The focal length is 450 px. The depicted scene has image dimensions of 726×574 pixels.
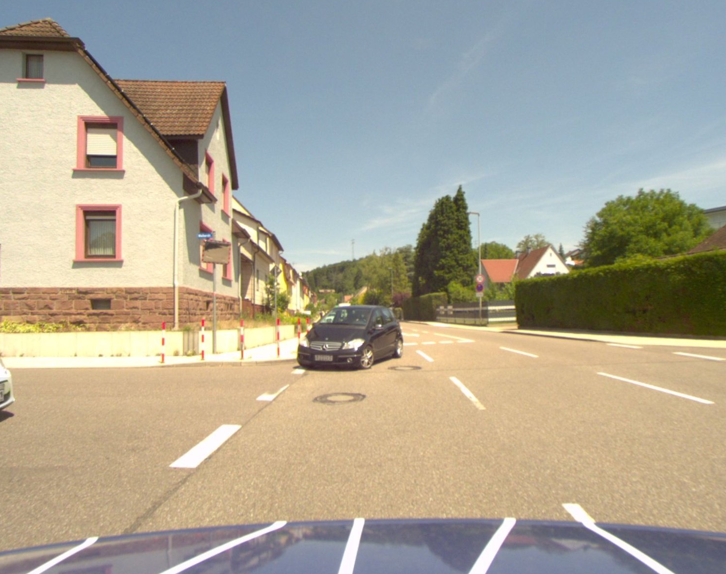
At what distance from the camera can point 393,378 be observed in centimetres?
969

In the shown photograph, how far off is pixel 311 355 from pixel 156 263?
650 cm

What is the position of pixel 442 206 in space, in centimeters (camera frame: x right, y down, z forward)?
(860, -873, 4882)

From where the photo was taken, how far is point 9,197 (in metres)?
13.4

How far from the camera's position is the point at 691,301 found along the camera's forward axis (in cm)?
1494

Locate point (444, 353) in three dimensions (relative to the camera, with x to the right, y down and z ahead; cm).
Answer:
(258, 213, 1419)

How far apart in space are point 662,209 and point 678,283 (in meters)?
50.7

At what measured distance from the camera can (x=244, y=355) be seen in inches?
549

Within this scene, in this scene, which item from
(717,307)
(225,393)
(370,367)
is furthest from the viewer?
(717,307)

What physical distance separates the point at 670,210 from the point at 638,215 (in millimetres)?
4147

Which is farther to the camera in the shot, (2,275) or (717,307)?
(717,307)

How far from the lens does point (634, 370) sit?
9.57m

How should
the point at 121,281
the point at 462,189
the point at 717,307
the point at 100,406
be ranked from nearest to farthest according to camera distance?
1. the point at 100,406
2. the point at 121,281
3. the point at 717,307
4. the point at 462,189

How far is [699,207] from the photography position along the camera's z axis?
5883cm

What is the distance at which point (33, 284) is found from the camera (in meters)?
13.3

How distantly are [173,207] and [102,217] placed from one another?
261 cm

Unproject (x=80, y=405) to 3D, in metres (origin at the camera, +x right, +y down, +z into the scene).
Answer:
(-4.50, 1.89, 7.02)

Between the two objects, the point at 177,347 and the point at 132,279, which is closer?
the point at 177,347

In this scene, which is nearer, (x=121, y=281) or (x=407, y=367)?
(x=407, y=367)

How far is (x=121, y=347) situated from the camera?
12.5 meters

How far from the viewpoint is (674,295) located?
605 inches

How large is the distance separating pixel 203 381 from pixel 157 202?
22.8ft

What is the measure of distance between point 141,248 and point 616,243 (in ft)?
196
